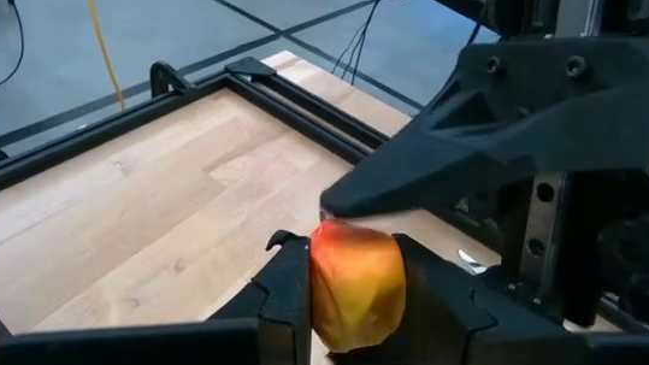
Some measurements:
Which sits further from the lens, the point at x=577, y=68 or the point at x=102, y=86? point at x=102, y=86
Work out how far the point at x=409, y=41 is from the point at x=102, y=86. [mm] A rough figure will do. 2206
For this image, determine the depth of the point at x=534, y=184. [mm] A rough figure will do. 127
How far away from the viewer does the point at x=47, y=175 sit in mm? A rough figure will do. 429
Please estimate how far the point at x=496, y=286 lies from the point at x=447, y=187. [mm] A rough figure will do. 73
